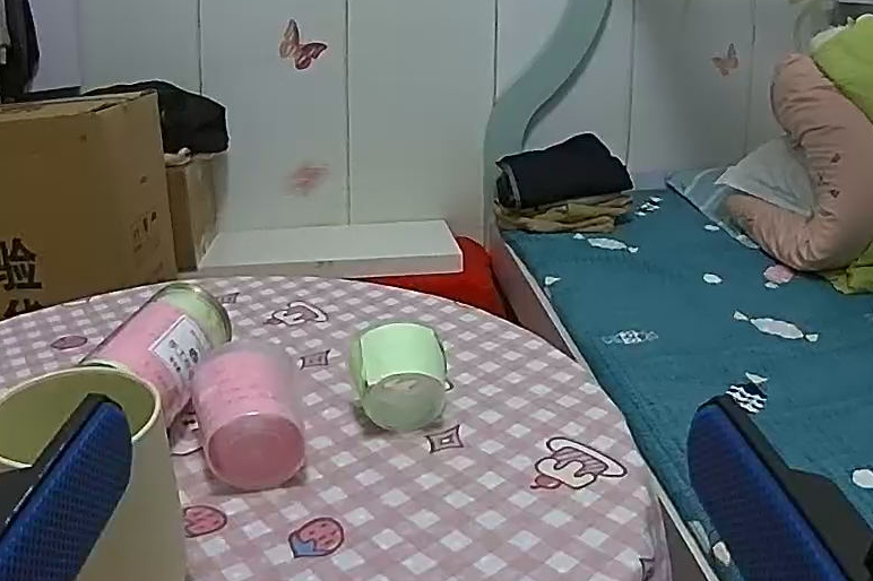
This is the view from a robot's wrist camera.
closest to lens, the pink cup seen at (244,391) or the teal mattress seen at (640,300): the pink cup
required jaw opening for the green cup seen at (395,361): 0.06 metres
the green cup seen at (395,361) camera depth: 0.41 metres
